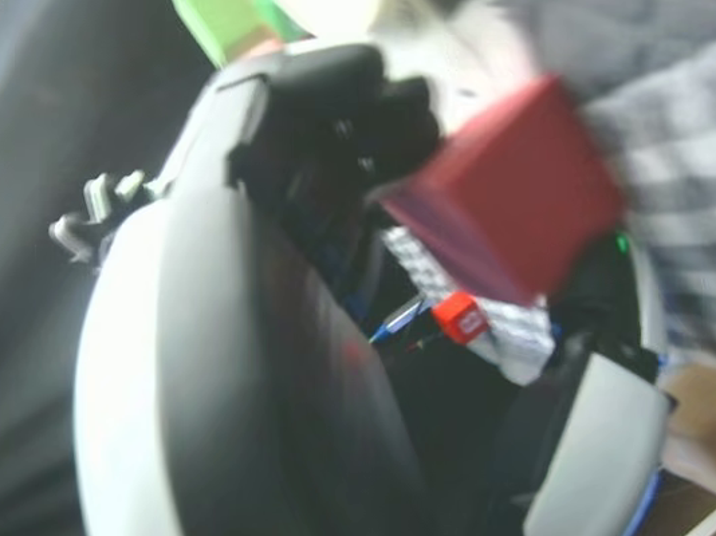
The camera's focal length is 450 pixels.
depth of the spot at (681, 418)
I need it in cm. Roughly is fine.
I'd estimate 14 cm.

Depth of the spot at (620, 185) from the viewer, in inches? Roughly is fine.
6 in, roughly.

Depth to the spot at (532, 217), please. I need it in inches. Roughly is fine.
Depth: 5 in.

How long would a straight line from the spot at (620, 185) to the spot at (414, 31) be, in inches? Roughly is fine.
The distance is about 4 in.

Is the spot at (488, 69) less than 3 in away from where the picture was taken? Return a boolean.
False

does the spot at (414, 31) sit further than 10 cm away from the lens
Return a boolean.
True

